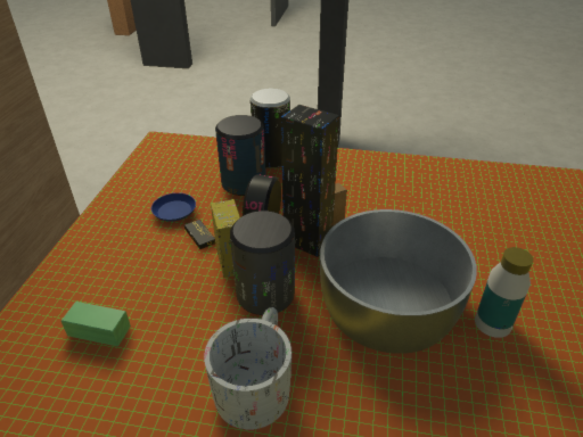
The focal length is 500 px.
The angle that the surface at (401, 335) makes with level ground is 85°.
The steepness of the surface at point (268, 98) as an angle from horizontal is 1°.
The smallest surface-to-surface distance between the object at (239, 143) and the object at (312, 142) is 108 mm.
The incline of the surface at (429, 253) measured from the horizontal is 81°.
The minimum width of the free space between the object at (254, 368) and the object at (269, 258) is 29 mm.
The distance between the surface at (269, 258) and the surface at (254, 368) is 121 mm.
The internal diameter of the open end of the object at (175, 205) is 66 mm.
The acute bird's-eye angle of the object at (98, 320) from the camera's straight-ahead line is 76°.
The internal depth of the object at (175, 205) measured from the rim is 10 mm.
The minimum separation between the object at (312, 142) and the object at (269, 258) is 58 mm.
